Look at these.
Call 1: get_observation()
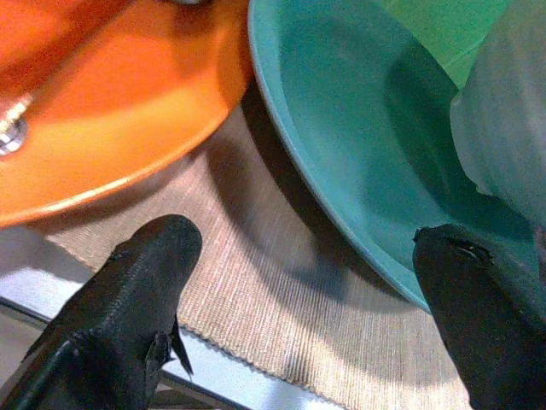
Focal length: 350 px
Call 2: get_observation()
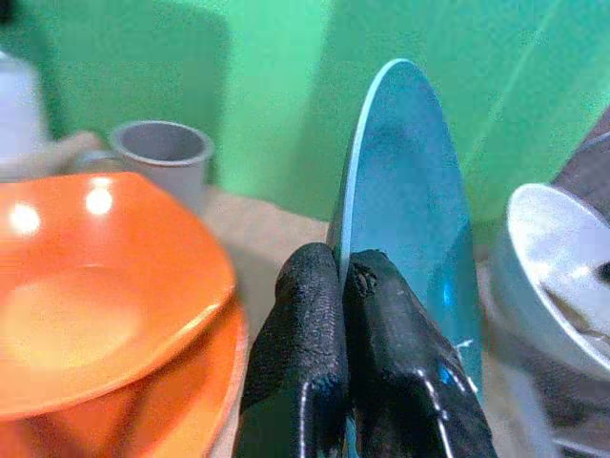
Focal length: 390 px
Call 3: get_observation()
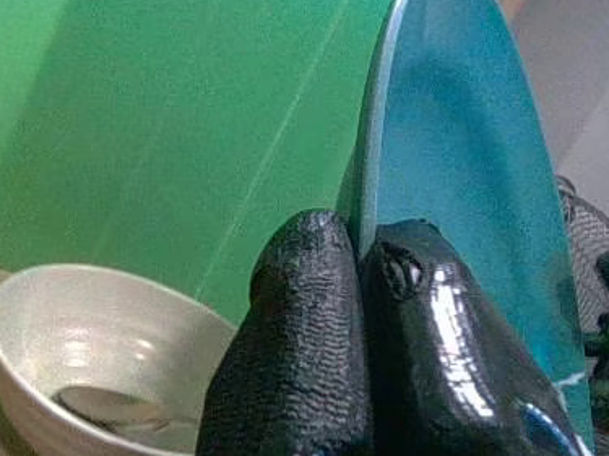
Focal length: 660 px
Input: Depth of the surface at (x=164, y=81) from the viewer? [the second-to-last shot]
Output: 39.6 cm
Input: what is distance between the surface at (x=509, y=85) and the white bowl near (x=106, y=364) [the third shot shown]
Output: 29.4 cm
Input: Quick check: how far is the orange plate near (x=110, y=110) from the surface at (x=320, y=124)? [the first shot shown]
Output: 10.3 cm
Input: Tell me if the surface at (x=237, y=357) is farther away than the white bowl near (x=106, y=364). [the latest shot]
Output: Nope
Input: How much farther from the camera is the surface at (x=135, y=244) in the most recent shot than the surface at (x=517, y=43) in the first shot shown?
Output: 34.8 cm
